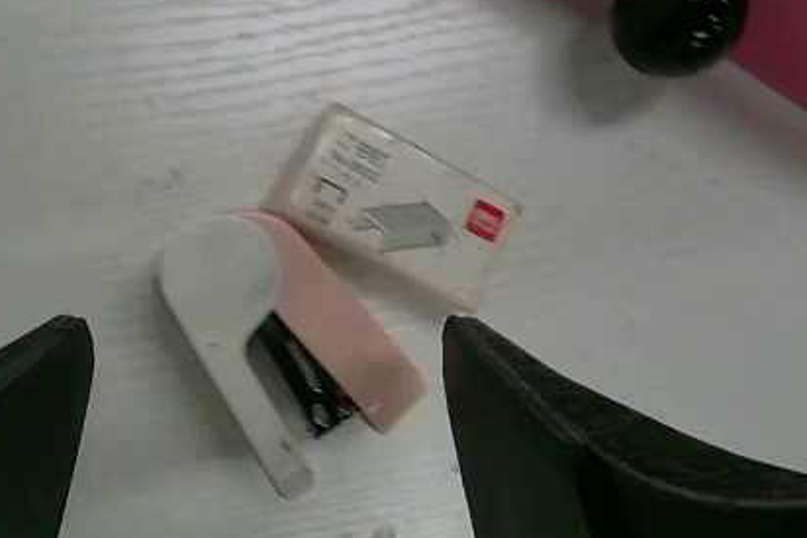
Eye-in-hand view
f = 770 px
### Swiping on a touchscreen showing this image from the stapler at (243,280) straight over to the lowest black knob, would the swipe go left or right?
right

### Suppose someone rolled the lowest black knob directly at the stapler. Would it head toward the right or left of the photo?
left

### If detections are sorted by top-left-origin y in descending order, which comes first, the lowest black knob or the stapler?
the stapler

